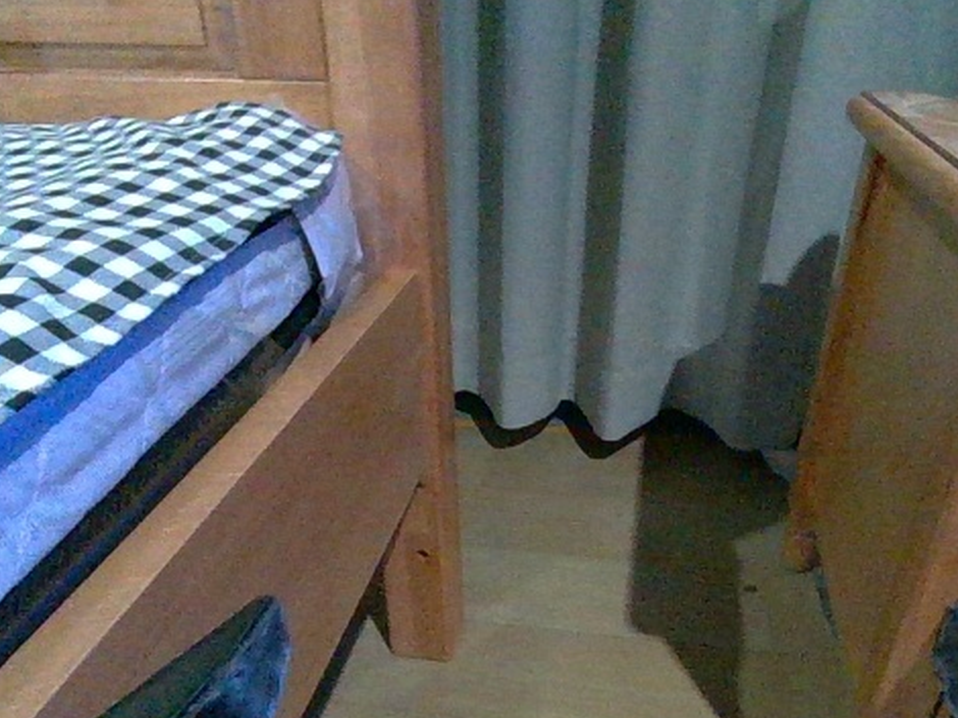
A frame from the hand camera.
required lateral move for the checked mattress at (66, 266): Left
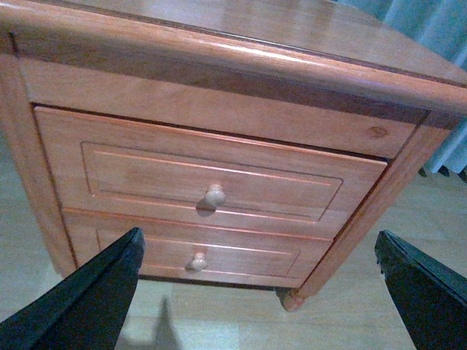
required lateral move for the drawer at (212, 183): Left
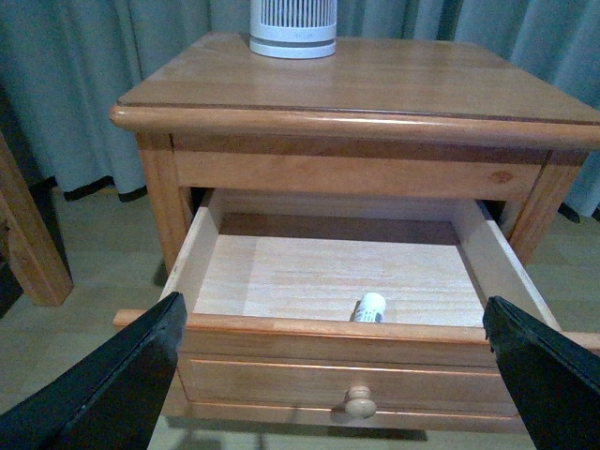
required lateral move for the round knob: Right
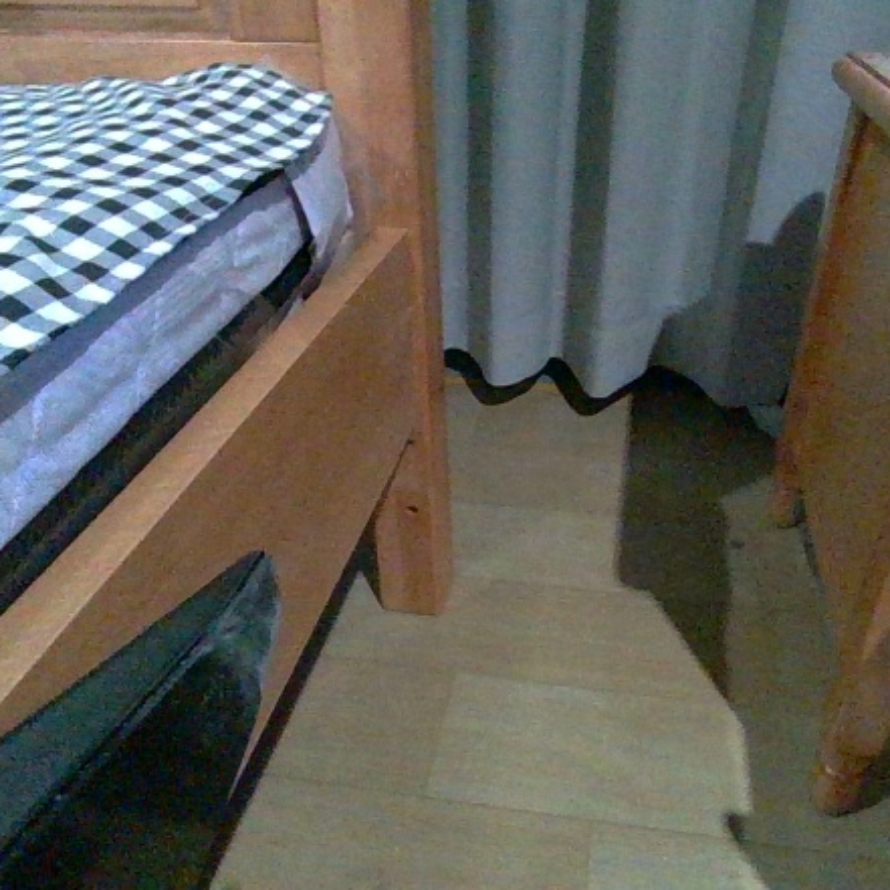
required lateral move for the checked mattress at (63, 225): Left
